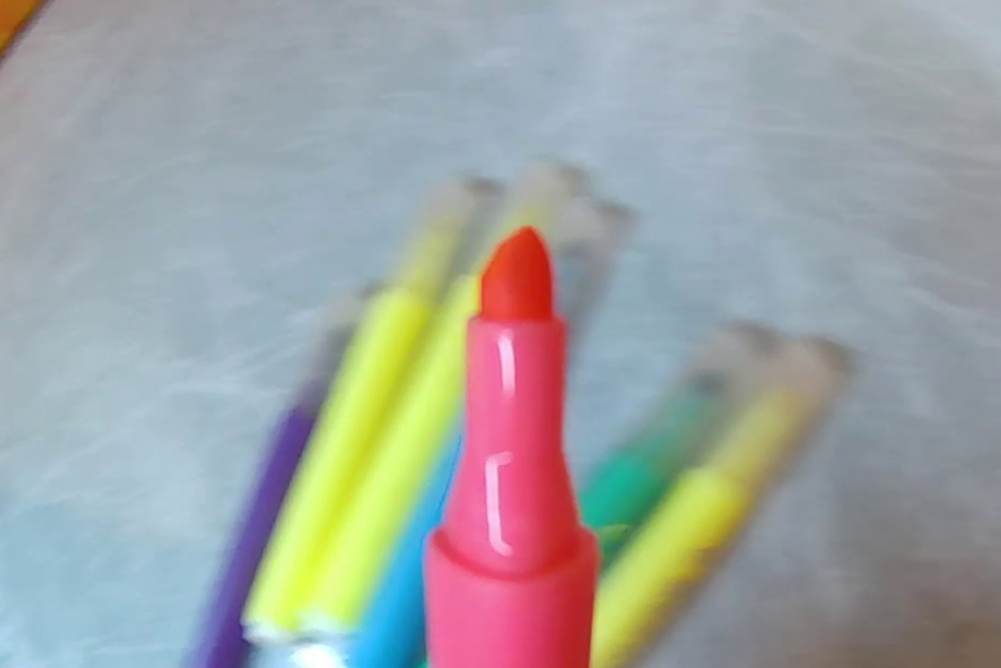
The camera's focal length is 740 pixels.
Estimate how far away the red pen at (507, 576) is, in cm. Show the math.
Actual size ≈ 1.4 cm
Edges: (426, 576), (595, 576)
Size in pixels = 595 − 426 = 169 px
Depth = focal length × actual size ÷ size in pixels = 740 × 1.4 ÷ 169 = 6.1 cm
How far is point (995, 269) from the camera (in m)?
0.146
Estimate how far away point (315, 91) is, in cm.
24.4
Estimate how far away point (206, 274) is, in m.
0.236
